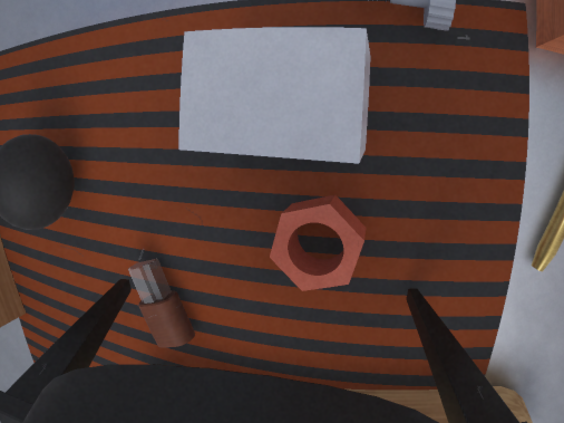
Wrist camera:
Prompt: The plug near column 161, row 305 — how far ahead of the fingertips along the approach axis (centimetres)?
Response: 0.7 centimetres

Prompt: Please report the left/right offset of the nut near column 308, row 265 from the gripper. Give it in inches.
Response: Right by 0.6 inches

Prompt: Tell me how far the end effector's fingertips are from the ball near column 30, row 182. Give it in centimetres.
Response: 9.5 centimetres

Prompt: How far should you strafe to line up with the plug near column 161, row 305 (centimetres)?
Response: Left by 4.1 centimetres

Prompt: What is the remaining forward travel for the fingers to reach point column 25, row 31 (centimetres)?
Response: 6.2 centimetres

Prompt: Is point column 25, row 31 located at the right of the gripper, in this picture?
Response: No

